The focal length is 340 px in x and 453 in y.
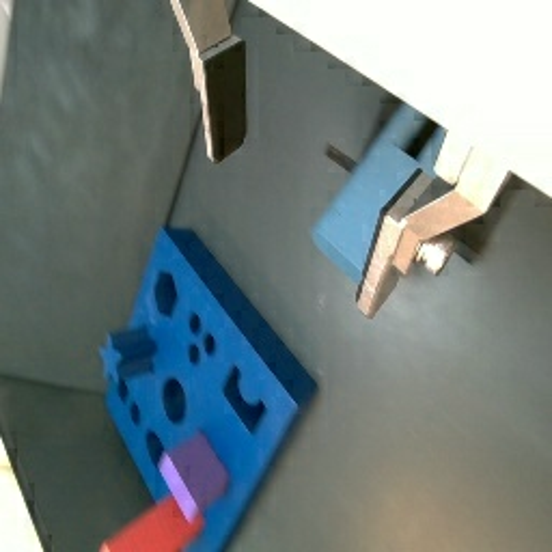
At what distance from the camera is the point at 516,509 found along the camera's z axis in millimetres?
266

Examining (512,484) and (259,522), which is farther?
(259,522)

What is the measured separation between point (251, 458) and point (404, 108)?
280 mm

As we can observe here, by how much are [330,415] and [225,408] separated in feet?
0.367

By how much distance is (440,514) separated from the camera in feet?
0.971

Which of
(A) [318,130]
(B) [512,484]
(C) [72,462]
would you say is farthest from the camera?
(C) [72,462]

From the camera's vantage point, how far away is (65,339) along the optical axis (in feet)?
1.642

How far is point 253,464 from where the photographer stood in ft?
1.132

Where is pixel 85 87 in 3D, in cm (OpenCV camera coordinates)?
(-21.5, -16.7, 39.0)

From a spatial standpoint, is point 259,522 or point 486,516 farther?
point 259,522

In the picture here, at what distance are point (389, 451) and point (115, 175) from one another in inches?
15.70

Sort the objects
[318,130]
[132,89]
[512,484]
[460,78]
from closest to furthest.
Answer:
[460,78] → [512,484] → [318,130] → [132,89]

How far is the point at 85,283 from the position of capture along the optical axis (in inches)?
18.69

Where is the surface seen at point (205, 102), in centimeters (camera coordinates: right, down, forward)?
(-2.9, -5.9, 15.1)

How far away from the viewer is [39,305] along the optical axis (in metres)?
0.474

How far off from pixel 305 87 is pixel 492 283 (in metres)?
0.224

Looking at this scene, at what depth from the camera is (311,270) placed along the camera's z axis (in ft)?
1.166

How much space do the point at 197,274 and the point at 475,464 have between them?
296 millimetres

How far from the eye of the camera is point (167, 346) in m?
0.410

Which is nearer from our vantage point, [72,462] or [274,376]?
[274,376]

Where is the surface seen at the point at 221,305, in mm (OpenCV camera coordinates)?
(-52, 21, 362)

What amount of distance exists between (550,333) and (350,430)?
0.583 ft

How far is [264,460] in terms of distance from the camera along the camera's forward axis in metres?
0.337
